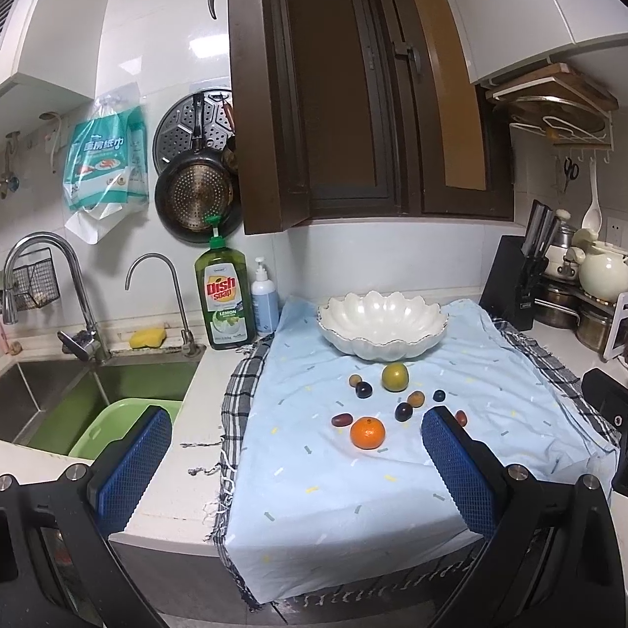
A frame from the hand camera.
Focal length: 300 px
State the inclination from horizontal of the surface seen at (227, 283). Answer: Roughly 90°
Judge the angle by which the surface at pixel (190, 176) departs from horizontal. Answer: Roughly 88°
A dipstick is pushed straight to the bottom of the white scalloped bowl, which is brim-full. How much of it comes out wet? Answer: Roughly 62 mm
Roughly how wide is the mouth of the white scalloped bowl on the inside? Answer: Roughly 267 mm
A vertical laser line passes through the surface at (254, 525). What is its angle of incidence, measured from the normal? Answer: Roughly 0°
